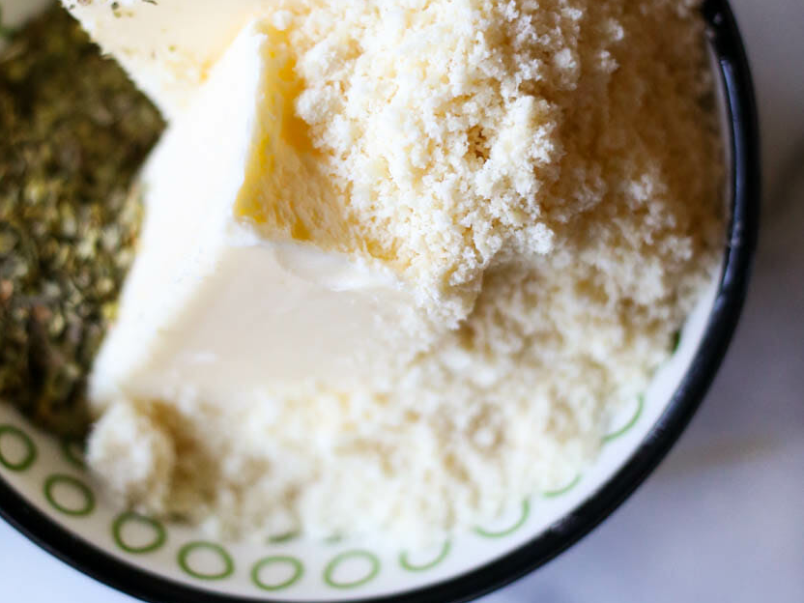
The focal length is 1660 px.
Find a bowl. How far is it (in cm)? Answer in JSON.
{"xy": [45, 471], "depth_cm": 22.6}
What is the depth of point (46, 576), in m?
0.249
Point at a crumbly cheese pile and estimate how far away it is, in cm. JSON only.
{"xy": [469, 183], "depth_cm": 19.4}
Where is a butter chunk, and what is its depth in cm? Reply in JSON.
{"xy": [249, 254], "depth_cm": 20.0}
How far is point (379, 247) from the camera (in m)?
0.200
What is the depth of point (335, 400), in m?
0.225
